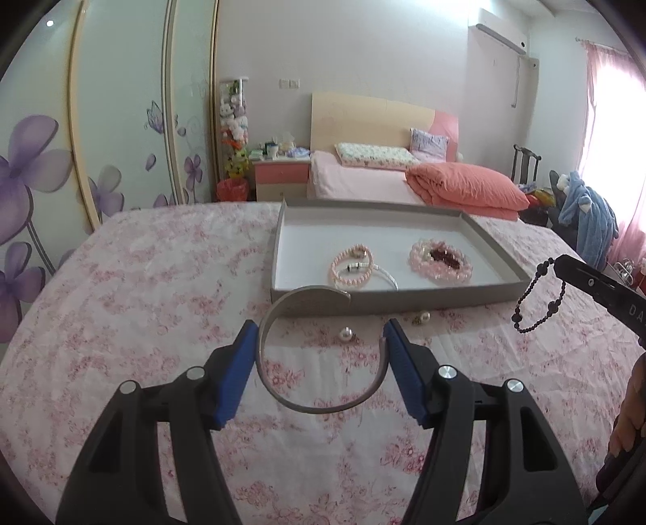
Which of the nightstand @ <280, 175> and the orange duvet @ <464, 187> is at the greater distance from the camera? Probably the nightstand.
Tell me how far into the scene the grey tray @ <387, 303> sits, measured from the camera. 23.1 cm, roughly.
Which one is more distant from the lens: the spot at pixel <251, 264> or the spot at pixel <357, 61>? the spot at pixel <357, 61>
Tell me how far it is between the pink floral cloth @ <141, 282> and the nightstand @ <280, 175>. Roughly 182.7 cm.
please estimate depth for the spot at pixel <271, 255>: Roughly 31.6 cm from the viewpoint.
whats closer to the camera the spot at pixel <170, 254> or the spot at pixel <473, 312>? The spot at pixel <473, 312> is in front.
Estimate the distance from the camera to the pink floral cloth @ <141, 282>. The pink floral cloth @ <141, 282> sits about 25.2 cm away.
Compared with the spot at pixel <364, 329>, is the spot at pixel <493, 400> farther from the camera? no
